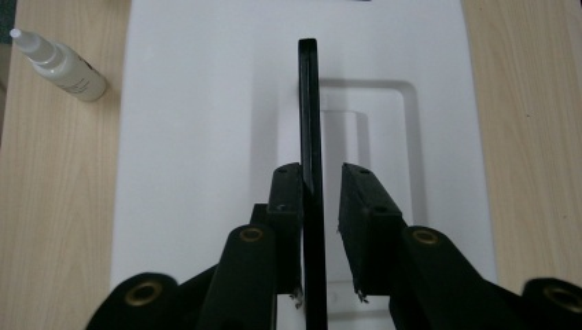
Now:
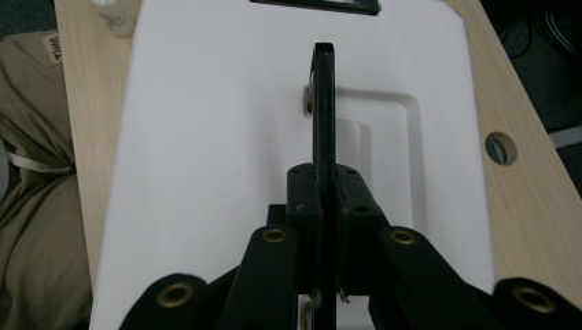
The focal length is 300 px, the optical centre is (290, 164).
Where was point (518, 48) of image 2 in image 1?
out of view
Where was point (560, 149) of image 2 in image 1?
out of view
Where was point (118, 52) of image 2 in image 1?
[74, 121]
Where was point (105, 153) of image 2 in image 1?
[25, 259]
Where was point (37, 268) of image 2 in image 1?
out of view
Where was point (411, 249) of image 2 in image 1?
on the gripper
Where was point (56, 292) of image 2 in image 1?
out of view
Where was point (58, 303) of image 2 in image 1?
out of view
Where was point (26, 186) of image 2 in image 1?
out of view
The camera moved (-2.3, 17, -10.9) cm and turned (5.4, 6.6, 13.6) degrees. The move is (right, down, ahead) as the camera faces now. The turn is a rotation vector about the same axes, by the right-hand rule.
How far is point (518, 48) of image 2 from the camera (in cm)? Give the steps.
Same point in image 1: out of view, so can't triangulate
Depth by eye ≈ 134.7 cm
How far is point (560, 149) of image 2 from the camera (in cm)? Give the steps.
Same point in image 1: out of view, so can't triangulate
Depth by eye ≈ 130.4 cm
